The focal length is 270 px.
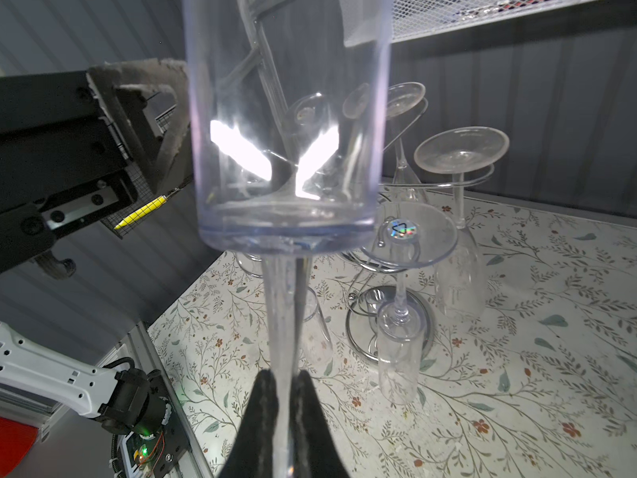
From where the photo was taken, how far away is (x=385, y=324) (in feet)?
0.906

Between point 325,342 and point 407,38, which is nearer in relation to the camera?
point 407,38

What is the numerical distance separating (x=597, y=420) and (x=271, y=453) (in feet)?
1.565

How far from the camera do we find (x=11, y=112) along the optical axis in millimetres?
97

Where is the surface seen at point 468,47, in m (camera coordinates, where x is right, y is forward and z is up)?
(0.253, 0.489, 0.308)

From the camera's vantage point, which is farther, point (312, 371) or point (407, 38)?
point (312, 371)

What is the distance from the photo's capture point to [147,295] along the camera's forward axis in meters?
0.732

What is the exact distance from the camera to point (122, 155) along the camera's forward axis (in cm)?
13.8

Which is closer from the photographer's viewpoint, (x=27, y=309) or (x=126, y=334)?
(x=27, y=309)

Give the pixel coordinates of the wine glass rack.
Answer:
(368, 300)

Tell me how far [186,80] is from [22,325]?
2.673ft

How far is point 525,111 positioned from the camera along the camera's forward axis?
0.509 m

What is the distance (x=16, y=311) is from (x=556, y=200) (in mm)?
1166

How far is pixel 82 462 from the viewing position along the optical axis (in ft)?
1.672

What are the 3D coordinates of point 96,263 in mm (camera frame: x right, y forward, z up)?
(-564, 614, -59)

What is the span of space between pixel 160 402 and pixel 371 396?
41.2cm

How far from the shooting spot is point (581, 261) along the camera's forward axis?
486 mm

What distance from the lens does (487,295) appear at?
0.494 m
